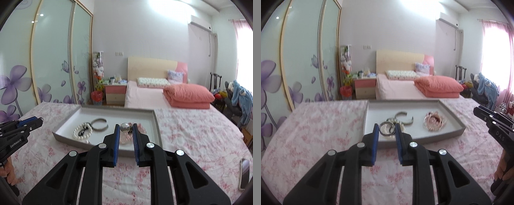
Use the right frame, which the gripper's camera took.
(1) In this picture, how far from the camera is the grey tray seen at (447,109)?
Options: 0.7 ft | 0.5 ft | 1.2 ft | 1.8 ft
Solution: 1.2 ft
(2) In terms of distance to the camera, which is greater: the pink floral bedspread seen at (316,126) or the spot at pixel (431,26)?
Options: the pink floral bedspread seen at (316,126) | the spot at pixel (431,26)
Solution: the spot at pixel (431,26)
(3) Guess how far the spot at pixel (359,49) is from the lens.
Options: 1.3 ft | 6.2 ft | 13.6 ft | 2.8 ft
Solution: 6.2 ft
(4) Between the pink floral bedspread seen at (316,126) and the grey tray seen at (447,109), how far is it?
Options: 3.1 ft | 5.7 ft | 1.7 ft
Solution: 1.7 ft
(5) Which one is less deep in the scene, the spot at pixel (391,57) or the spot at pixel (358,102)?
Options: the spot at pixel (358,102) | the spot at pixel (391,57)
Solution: the spot at pixel (358,102)
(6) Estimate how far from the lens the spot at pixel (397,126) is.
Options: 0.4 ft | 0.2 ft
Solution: 0.4 ft
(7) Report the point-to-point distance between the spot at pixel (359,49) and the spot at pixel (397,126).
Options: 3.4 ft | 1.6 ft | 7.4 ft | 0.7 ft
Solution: 7.4 ft
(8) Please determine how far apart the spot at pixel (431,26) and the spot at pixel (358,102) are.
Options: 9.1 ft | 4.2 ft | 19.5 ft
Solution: 9.1 ft
